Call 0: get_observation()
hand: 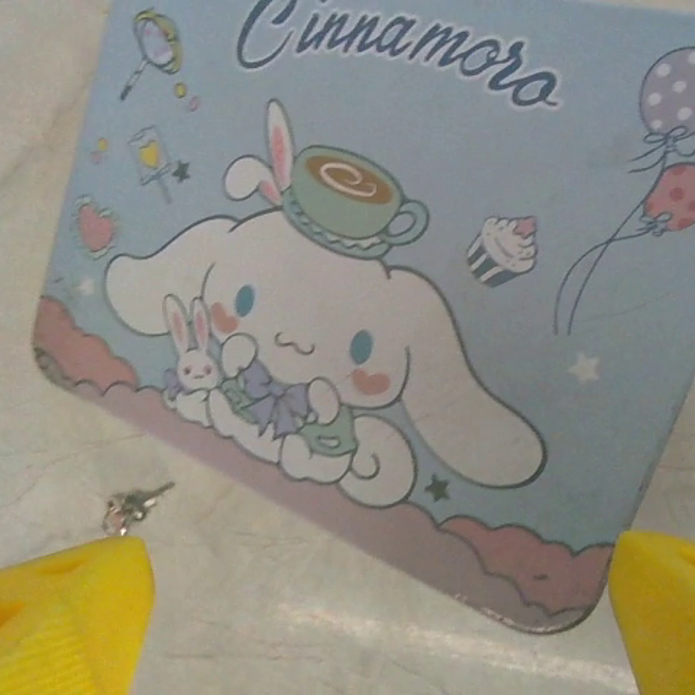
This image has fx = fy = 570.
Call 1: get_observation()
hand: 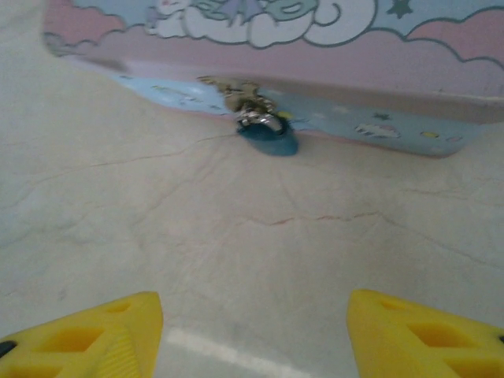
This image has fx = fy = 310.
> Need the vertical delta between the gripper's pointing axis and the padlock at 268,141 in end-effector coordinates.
Up: 1.2 inches.
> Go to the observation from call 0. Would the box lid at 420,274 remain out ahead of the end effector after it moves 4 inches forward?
No.
